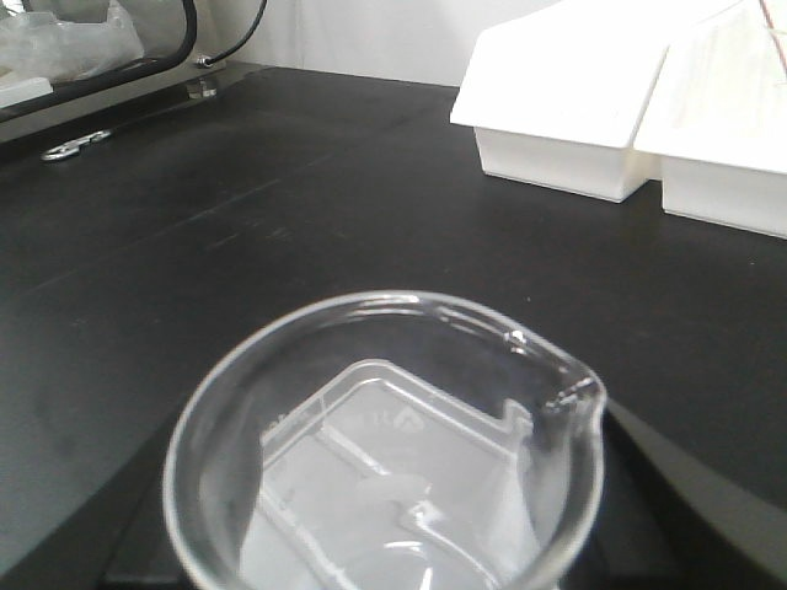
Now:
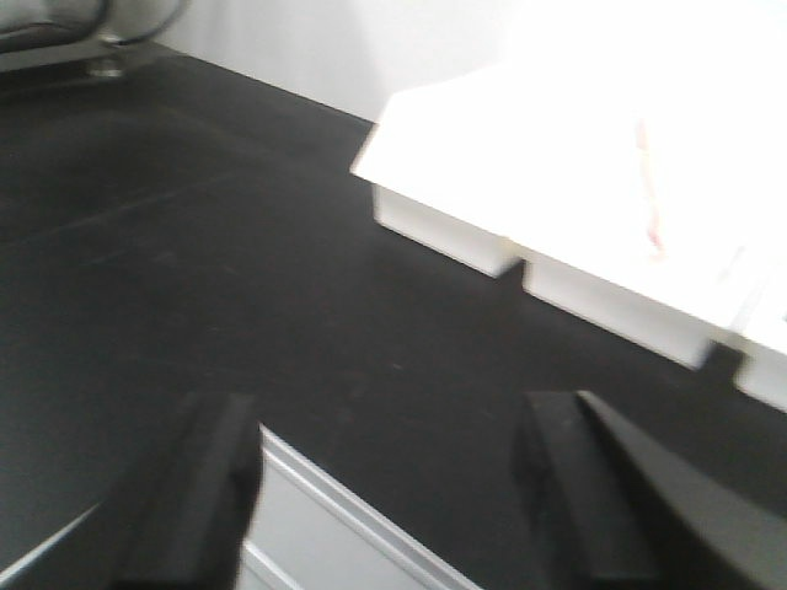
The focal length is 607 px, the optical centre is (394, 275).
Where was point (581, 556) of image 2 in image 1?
on the gripper
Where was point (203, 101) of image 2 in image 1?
[293, 101]
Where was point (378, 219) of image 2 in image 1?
[484, 169]
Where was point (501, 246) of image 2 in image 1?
[625, 162]
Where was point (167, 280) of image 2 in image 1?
[284, 252]
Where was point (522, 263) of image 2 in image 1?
[651, 182]
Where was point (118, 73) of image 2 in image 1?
[213, 92]
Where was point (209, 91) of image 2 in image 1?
[298, 92]
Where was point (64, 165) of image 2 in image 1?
[176, 172]
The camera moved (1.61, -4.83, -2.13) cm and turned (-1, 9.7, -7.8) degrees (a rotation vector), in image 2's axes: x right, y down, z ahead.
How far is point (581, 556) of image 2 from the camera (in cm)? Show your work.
In image 1: it moves with the camera, so can't triangulate
Depth by eye ~ 7.6 cm
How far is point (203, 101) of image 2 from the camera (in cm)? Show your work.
In image 1: (293, 101)
Lens distortion: small
Without the rotation = (293, 101) rotated by (1, -9.7, 7.8) degrees = (210, 62)
Disparity in y = 62 - 101 = -39 px
Pixels from centre = 62 - 275 = -213 px
Depth = (focal length * move down - pixels from centre * move ahead) / disparity = (607 * (-4.83) - (-213) * (-2.13)) / (-39) = (-2931.81 - 453.69) / (-39) = -3385.5 / (-39) = 86.8 cm
